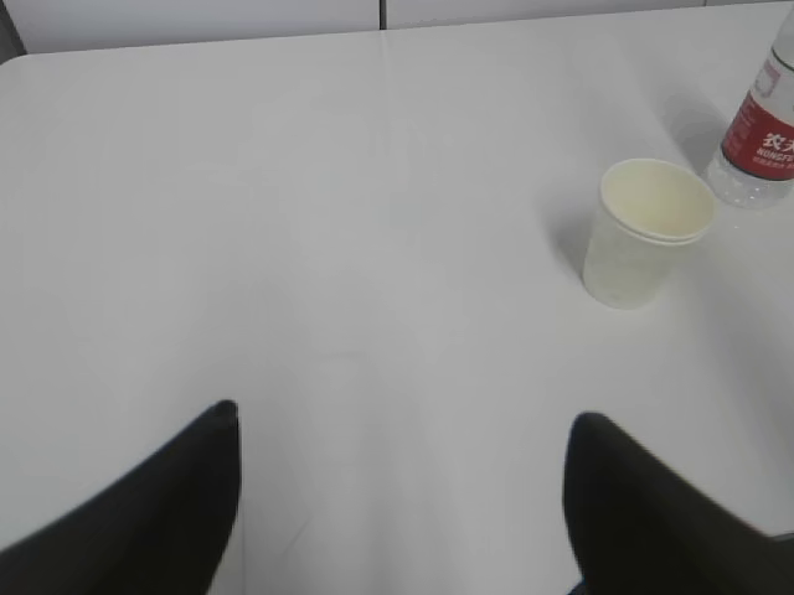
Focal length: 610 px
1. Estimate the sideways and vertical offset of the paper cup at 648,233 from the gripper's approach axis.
14.6 cm right, then 3.4 cm down
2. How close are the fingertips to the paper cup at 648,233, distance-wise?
29.3 cm
